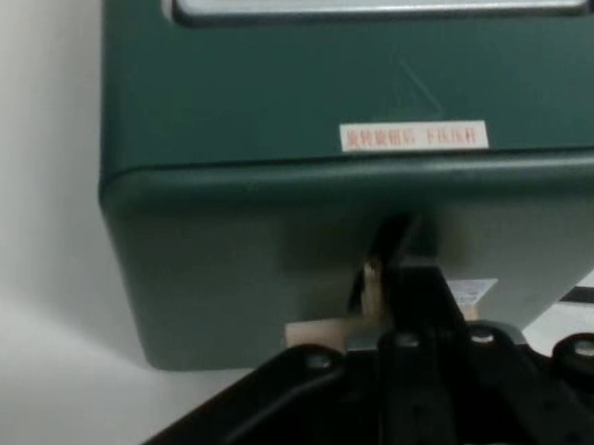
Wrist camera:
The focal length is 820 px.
range to the spot at pixel (339, 56) = 171 mm
range to the toaster at pixel (391, 68) = 170 mm
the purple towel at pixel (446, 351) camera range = No purple towel in view
